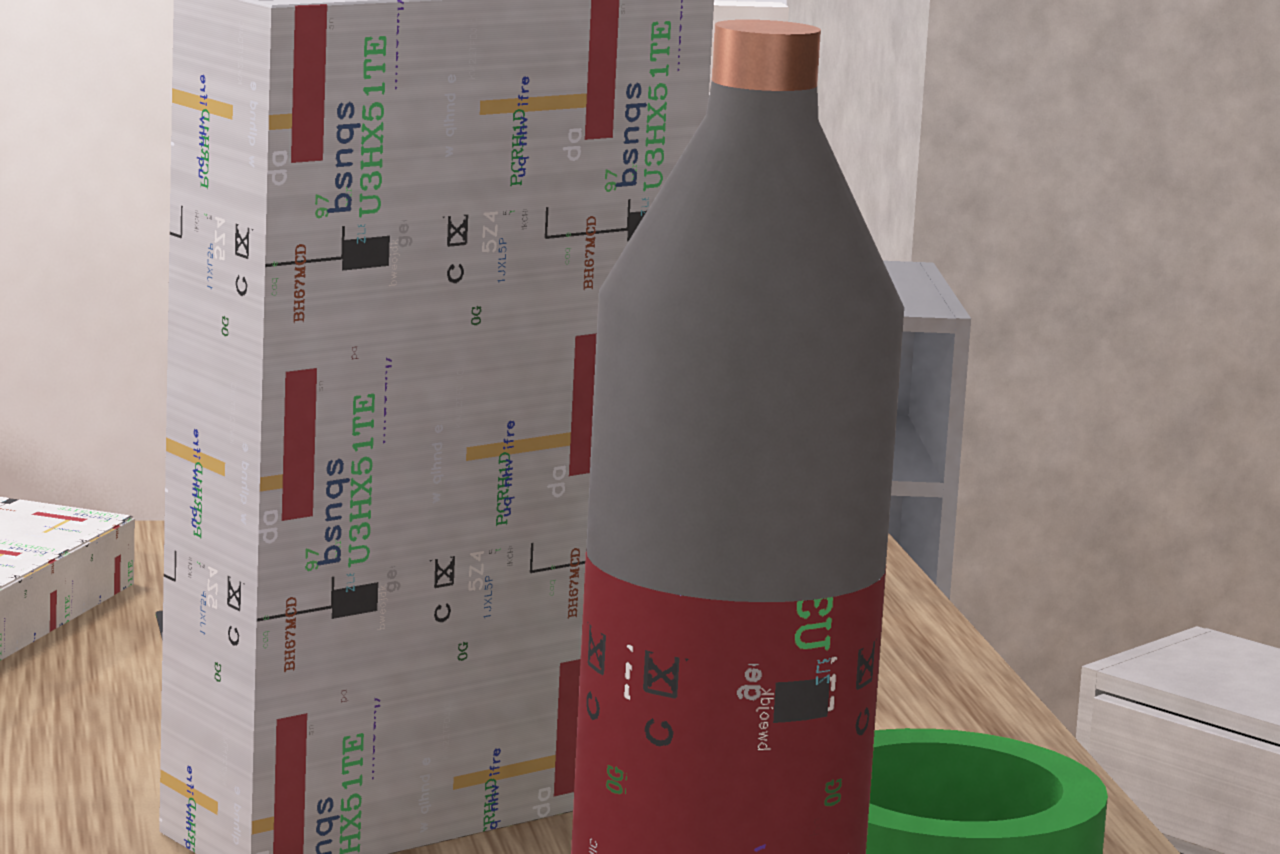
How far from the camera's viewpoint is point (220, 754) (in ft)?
3.74

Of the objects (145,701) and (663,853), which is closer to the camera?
(663,853)

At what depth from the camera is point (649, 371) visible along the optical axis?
0.95 metres

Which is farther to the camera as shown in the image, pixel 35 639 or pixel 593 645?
pixel 35 639

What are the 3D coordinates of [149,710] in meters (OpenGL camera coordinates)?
(-0.189, -0.109, -1.305)

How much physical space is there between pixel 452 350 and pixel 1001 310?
2572 millimetres

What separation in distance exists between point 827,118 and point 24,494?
2.26 metres

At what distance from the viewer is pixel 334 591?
1.13 m

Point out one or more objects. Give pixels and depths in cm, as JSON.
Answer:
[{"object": "bottle", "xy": [739, 488], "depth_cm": 94.4}]

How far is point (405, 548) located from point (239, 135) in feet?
0.51

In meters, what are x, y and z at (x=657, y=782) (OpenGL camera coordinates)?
(0.005, -0.102, -0.970)

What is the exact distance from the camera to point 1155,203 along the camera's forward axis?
12.044ft

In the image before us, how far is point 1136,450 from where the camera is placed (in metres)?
3.74

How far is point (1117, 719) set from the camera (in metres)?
2.49

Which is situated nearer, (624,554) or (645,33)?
(624,554)

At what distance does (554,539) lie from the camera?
1.19m

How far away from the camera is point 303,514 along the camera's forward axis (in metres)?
1.12

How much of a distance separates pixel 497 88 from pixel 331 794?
9.64 inches
